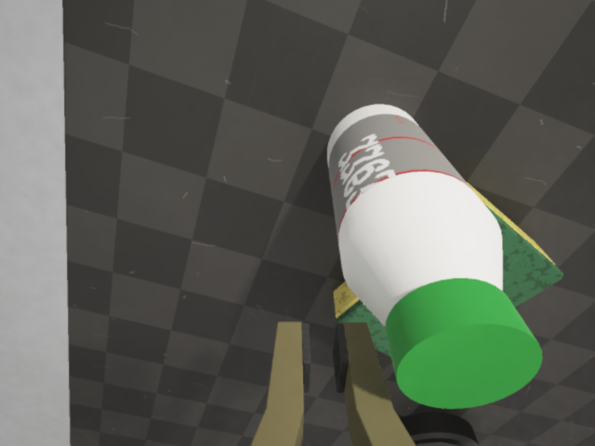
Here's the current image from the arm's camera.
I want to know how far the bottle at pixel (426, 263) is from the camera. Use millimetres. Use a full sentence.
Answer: By my estimate, the bottle at pixel (426, 263) is 84 millimetres from the camera.
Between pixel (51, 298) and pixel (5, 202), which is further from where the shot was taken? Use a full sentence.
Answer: Of pixel (5, 202) and pixel (51, 298), the more distant from the viewpoint is pixel (51, 298).
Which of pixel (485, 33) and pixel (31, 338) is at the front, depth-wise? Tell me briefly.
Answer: Depth-wise, of pixel (485, 33) and pixel (31, 338), the nearer is pixel (485, 33).
